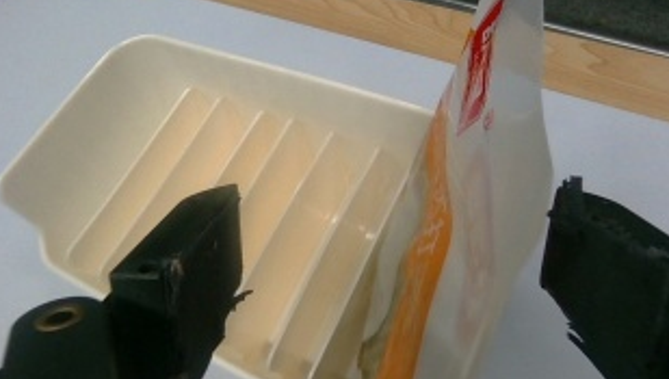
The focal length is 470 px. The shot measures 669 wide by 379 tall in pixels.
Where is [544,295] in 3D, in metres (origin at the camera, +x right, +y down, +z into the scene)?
(0.120, 0.061, 0.265)

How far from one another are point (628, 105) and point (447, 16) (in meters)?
0.166

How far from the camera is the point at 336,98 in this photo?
0.250 metres

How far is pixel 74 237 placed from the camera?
0.933 feet

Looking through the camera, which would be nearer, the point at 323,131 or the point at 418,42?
the point at 323,131

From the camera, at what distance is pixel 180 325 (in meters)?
0.071

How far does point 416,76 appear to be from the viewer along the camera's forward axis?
36.0 cm

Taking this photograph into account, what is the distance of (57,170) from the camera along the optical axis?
10.76 inches

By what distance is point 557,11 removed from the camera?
1282mm

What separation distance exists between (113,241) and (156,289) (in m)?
0.219

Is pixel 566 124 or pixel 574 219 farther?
pixel 566 124

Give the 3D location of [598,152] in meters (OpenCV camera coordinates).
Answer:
(0.173, -0.024, 0.303)

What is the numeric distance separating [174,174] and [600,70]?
324 mm

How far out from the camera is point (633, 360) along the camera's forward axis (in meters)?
0.072

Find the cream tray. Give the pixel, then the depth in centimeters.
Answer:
[105, 144], 29.5 centimeters

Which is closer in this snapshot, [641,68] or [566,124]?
[566,124]

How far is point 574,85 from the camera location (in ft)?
1.175

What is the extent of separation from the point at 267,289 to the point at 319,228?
0.048 meters
